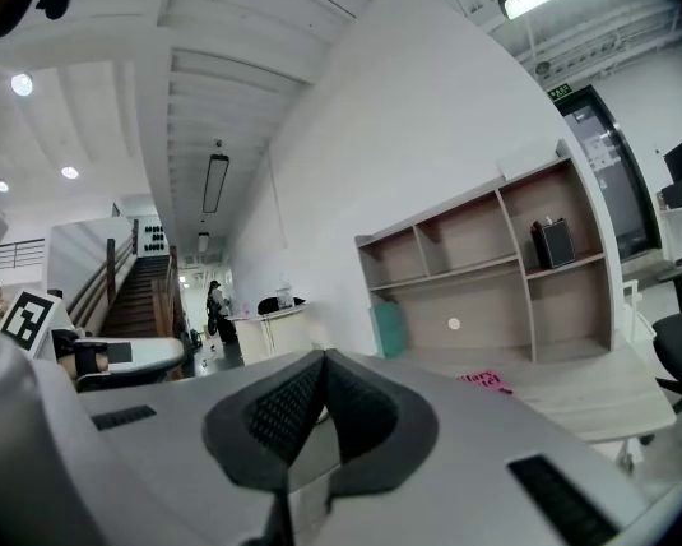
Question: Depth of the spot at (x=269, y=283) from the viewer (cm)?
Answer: 222.9 centimeters

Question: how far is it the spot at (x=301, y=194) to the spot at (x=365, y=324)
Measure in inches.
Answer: 43.5 inches

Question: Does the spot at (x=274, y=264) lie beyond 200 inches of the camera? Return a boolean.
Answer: false

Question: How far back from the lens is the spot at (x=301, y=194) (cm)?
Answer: 147.3 centimeters

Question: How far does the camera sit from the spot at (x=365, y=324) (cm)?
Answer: 115.4 centimeters

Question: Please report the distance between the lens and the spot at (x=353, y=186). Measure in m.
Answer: 1.057 meters

